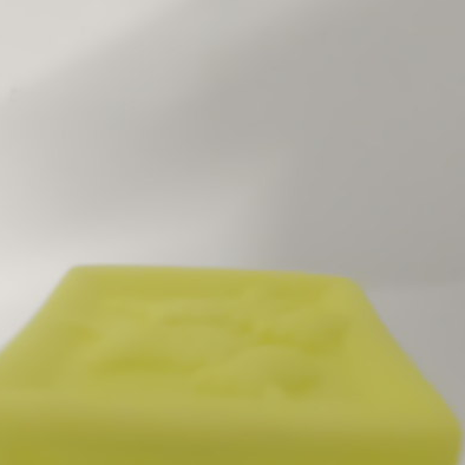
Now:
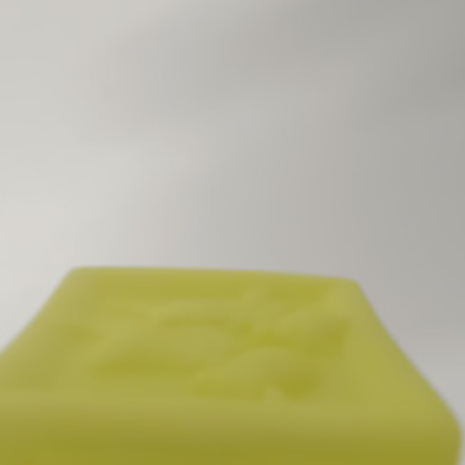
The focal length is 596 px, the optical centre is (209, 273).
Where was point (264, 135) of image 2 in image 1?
[300, 167]
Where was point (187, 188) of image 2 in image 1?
[162, 259]
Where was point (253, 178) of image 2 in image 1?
[278, 243]
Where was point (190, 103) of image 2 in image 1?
[166, 111]
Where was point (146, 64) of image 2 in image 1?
[85, 39]
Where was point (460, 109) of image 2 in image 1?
out of view
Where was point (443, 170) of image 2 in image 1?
out of view
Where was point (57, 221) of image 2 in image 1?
out of view
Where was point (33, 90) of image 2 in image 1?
out of view
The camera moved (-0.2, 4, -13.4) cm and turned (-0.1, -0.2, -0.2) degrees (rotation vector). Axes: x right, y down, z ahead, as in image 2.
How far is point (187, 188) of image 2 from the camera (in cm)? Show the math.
Match in image 1: (162, 259)
Lens distortion: small
With the camera's turn undone = (162, 259) rotated by (0.1, 0.2, 0.2) degrees = (164, 258)
Parallax in y = 258 - 188 = 70 px
Pixels from centre = 258 - 273 = -15 px
Depth = (focal length * move down - pixels from centre * move ahead) / parallax = (596 * 4 - (-15) * (-13.4)) / 70 = (2384 - 201) / 70 = 2183 / 70 = 31.2 cm
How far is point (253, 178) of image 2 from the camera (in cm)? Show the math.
Match in image 1: (278, 243)
Lens distortion: small
With the camera's turn undone = (278, 243) rotated by (0.1, 0.2, 0.2) degrees = (280, 242)
Parallax in y = 242 - 178 = 64 px
Pixels from centre = 242 - 273 = -31 px
Depth = (focal length * move down - pixels from centre * move ahead) / parallax = (596 * 4 - (-31) * (-13.4)) / 64 = (2384 - 415.4) / 64 = 1968.6 / 64 = 30.8 cm
